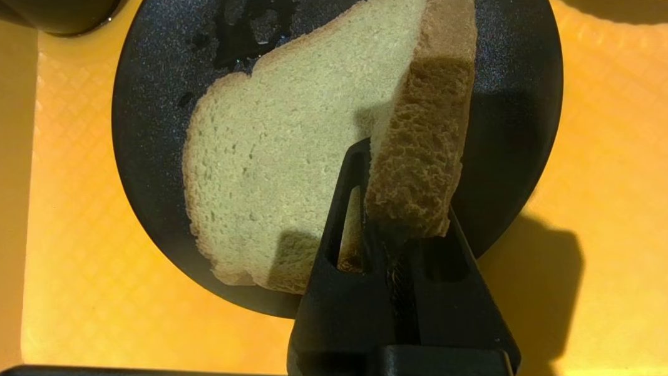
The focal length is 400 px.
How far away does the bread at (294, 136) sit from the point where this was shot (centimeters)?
Its depth is about 15.1 cm.
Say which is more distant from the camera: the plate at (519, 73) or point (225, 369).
Point (225, 369) is more distant.
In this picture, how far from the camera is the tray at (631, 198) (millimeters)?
Depth: 160 mm.
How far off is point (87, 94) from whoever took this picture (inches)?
Its depth is about 8.9 in.
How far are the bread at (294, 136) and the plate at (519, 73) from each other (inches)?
Best guess: 3.7 in.
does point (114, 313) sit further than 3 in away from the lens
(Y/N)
Y
